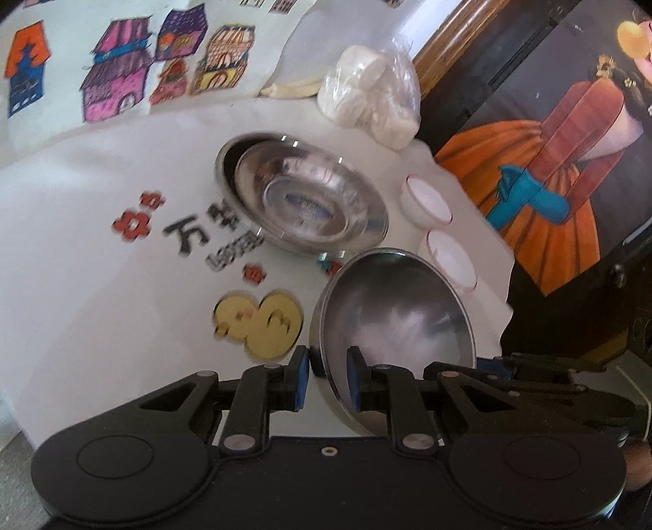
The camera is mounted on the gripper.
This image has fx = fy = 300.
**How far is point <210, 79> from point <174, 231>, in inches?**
8.7

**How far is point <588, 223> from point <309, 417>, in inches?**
37.4

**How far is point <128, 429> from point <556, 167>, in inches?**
38.3

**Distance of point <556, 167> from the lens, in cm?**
64.0

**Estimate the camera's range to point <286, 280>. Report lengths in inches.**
9.8

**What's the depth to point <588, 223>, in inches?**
25.7

